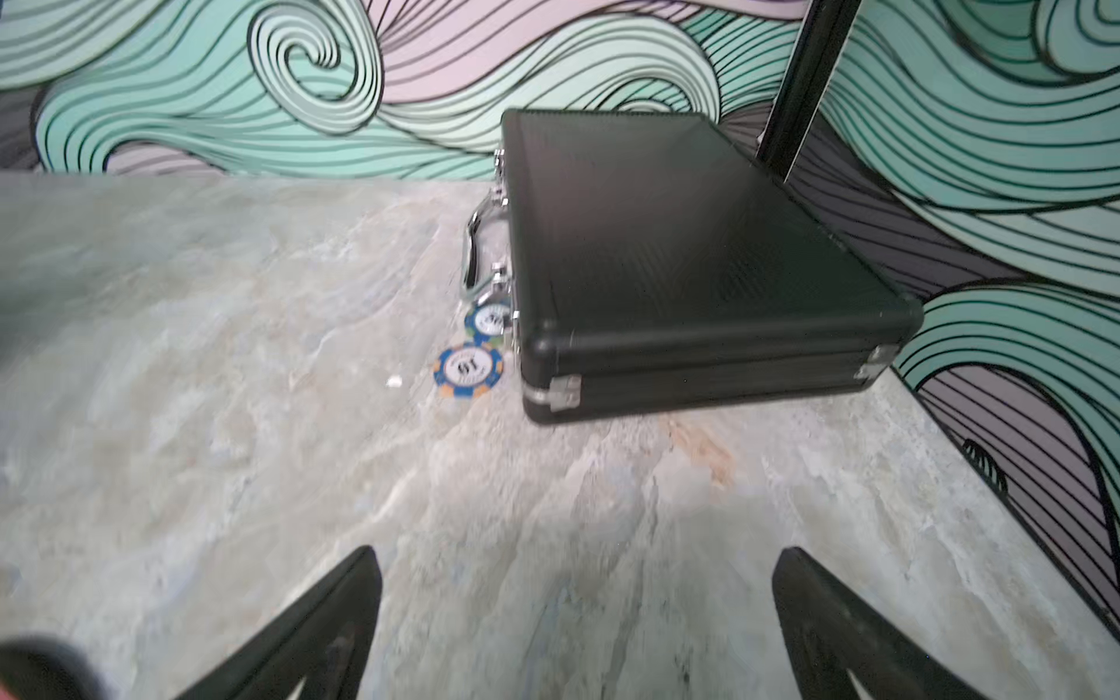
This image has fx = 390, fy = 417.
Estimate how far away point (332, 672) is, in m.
0.077
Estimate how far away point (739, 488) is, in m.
0.198
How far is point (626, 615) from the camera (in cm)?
15.7
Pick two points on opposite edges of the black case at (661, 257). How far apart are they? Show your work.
Actual span ~ 19.8 cm
Edge pixels: (512, 267), (847, 246)
Apparent span = sqrt((847 - 512)**2 + (267 - 246)**2) = 336 px
